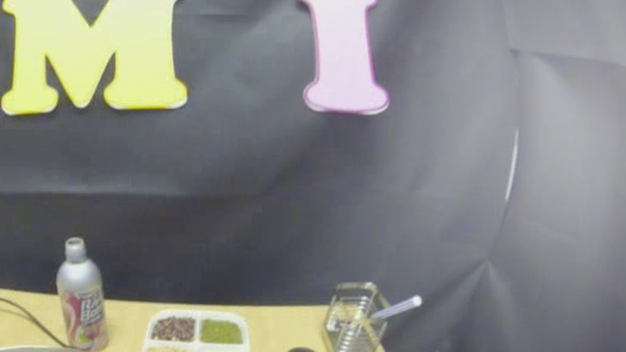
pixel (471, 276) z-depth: 948 millimetres
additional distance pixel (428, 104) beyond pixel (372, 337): 240 millimetres
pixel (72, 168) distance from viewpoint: 584 millimetres
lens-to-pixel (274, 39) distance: 677 millimetres
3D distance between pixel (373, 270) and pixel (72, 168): 678 millimetres
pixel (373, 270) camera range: 838 millimetres
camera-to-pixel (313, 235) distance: 771 millimetres
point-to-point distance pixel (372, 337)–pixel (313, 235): 280 millimetres
